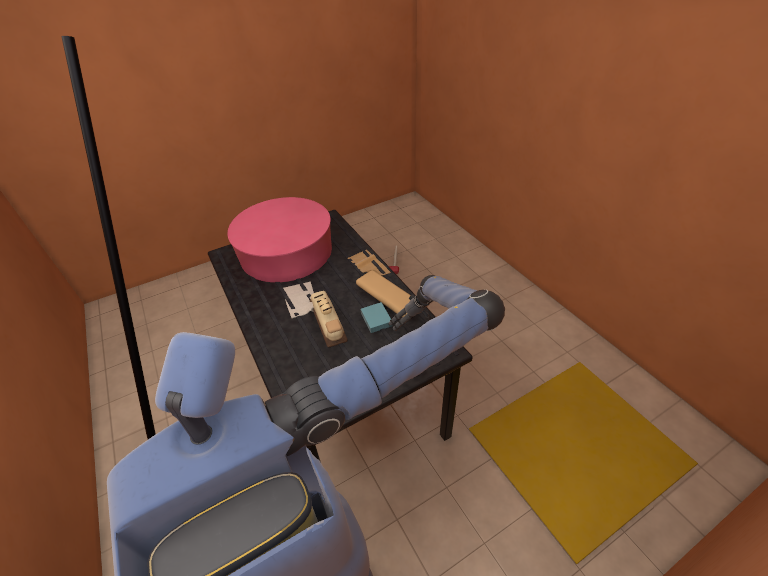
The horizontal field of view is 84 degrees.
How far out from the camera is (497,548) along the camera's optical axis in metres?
1.985

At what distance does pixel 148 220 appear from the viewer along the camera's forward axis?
126.55 inches

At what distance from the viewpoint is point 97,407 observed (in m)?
2.638

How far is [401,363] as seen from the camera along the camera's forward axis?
3.526ft

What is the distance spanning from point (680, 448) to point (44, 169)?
4120 millimetres

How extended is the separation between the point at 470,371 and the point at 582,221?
3.885 feet

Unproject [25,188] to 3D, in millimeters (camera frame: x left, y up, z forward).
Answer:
(2294, 637, 2713)

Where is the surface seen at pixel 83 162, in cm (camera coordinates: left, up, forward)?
(197.7, 82.6, 279.0)

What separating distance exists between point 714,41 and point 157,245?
361.2 cm

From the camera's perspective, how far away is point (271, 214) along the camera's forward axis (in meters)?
2.430

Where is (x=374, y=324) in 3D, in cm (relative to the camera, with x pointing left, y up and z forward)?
(4.5, -17.2, 199.4)

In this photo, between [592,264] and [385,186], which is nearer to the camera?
[592,264]

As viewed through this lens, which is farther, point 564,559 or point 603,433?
point 603,433

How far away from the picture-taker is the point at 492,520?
2.074m

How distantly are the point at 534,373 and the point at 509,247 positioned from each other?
112.2cm

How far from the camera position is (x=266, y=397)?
2641mm

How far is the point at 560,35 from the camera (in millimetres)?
2341

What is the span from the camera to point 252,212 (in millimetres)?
2454

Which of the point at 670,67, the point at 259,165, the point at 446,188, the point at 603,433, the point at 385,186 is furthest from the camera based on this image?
the point at 385,186

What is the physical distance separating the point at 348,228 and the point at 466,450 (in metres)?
1.468

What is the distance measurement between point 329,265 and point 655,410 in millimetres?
2067

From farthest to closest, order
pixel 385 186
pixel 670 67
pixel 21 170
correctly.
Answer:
pixel 385 186 > pixel 21 170 > pixel 670 67
